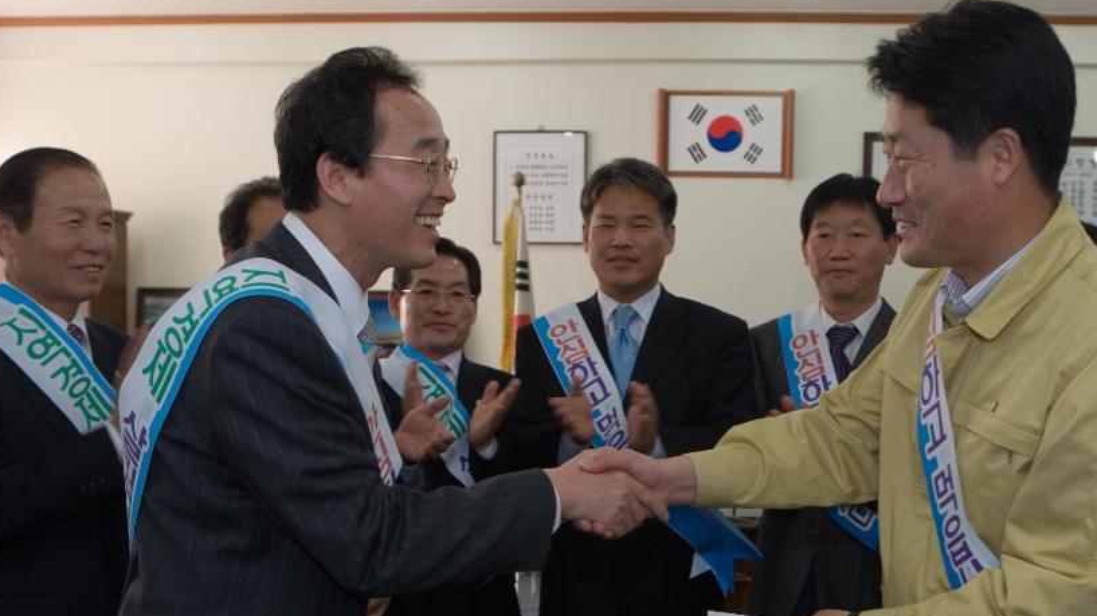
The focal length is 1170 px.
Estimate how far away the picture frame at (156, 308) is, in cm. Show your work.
Edges: (136, 288), (188, 288)
Actual span ~ 29.4 cm
Apparent span = 188 - 136 = 52 px
Distance = focal length * actual span / apparent span = 1170 * 29.4 / 52 = 661.5 cm
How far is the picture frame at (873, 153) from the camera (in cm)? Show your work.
Edges: (878, 130), (877, 181)
Actual span ~ 27.0 cm
Apparent span = sqrt((878 - 877)**2 + (181 - 130)**2) = 51 px
Distance = focal length * actual span / apparent span = 1170 * 27.0 / 51 = 619.4 cm
